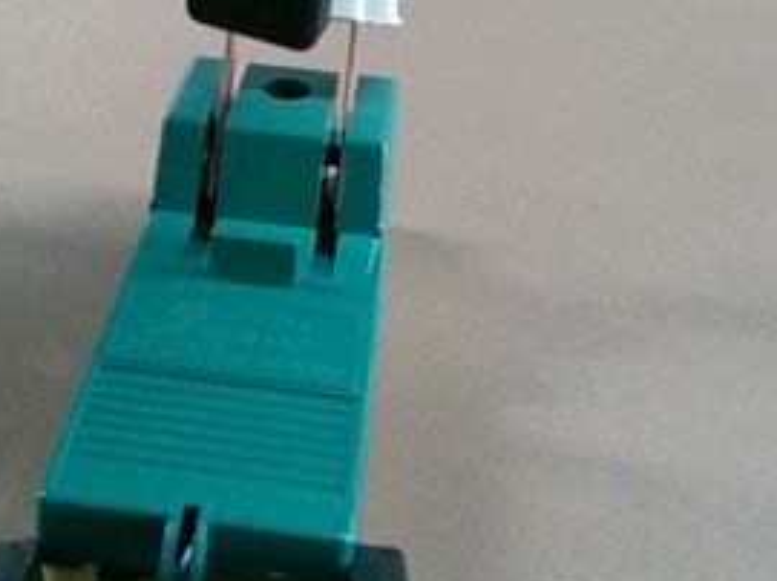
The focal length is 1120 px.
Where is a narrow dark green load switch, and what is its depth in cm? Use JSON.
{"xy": [208, 464], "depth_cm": 15.3}
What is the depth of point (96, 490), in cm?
14.8
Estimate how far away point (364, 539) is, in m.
0.181
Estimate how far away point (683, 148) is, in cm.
29.8
